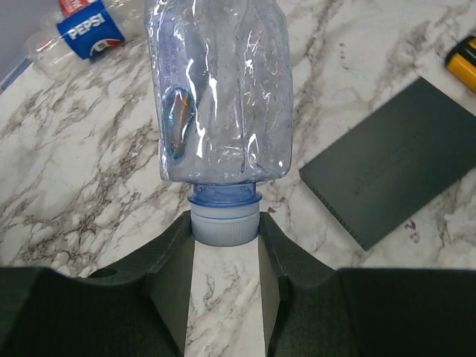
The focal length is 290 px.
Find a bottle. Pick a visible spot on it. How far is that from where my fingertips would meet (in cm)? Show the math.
Where the fingertips would meet: pixel (227, 219), depth ≈ 14.9 cm
Bottle: pixel (220, 59), depth ≈ 10.4 cm
Forward = object depth - fingertip depth = 10.4 - 14.9 = -4.5 cm
Right of the fingertips ≈ 0.0 cm
Down from the fingertips ≈ -6.3 cm
Straight-line distance = √(forward² + right² + down²) = √((-4.5)² + 0.0² + (-6.3)²) = 7.7 cm
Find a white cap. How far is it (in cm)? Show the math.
Position in the image: (217, 226)
Edge pixels: (192, 225), (258, 223)
Size in pixels = √((258 - 192)² + (225 - 223)²) = 66 px
True size ≈ 2.8 cm
Distance = focal length × true size / size in pixels = 290 × 2.8 / 66 = 12.3 cm
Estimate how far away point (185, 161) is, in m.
0.108
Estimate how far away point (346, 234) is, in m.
0.289
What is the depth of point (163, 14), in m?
0.105
